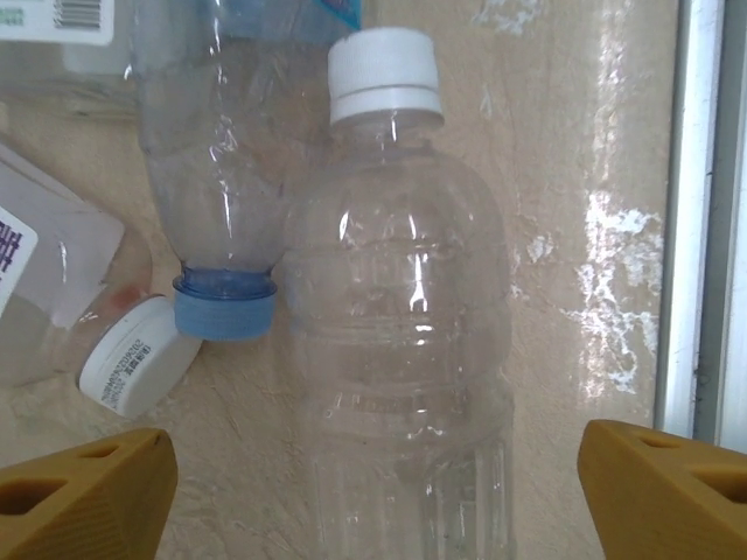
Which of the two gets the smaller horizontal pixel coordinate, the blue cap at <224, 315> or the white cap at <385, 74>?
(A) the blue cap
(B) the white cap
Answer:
(A)
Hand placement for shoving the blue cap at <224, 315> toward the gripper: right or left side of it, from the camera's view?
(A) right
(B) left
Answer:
(B)
